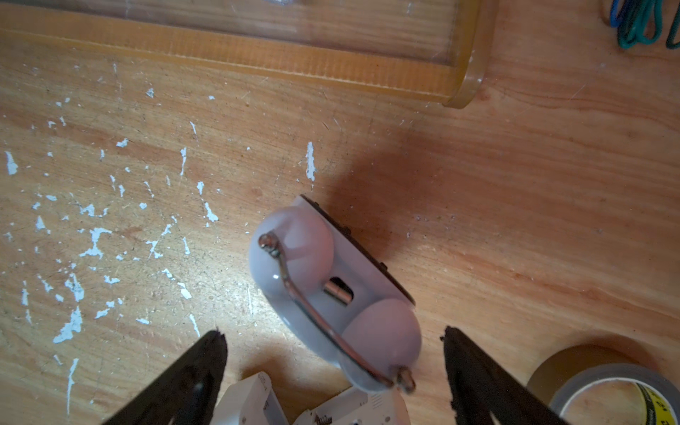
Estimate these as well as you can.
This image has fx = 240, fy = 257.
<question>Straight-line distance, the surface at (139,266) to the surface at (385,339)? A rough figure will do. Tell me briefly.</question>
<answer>About 213 millimeters, straight-line.</answer>
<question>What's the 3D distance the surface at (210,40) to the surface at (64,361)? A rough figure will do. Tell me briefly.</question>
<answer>Somewhere around 282 millimeters.</answer>
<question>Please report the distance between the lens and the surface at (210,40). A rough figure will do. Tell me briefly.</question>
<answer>166 millimeters.</answer>
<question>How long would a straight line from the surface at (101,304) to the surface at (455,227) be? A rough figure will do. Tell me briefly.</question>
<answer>That's roughly 301 millimeters.</answer>
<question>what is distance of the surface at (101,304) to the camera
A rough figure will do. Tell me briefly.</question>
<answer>Its depth is about 204 millimeters.</answer>
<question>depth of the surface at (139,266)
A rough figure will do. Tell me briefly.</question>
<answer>The depth is 200 millimeters.</answer>
